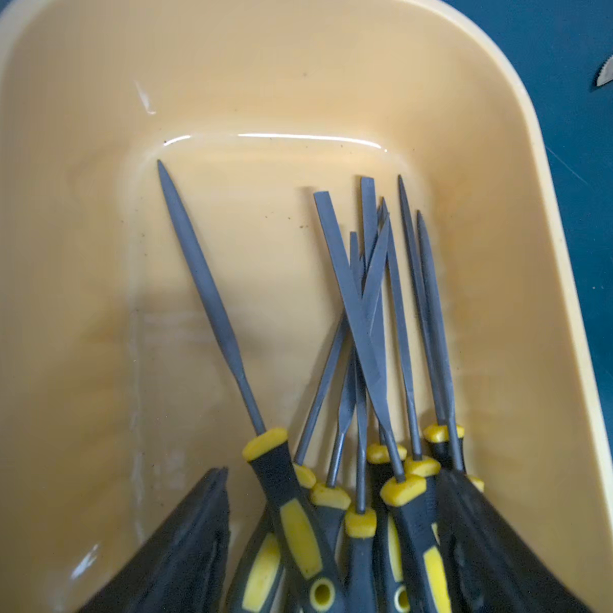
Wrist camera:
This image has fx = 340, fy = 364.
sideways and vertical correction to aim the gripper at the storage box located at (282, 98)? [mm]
24 millimetres to the left and 93 millimetres up to line up with the storage box located at (282, 98).

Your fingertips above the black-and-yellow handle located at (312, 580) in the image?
Yes.

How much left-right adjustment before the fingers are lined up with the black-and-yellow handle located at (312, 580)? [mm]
It's 8 millimetres to the left.

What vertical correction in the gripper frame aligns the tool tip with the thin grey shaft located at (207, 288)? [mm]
The up/down offset of the thin grey shaft located at (207, 288) from the tool axis, in the gripper's own frame, is 28 millimetres up.

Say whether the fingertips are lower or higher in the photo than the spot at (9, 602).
The fingertips are higher in the photo.

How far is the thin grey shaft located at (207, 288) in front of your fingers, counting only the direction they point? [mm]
About 65 millimetres, forward only.

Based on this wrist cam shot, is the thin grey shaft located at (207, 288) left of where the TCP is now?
Yes.

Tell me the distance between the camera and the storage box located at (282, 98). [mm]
The camera is 149 millimetres from the storage box located at (282, 98).

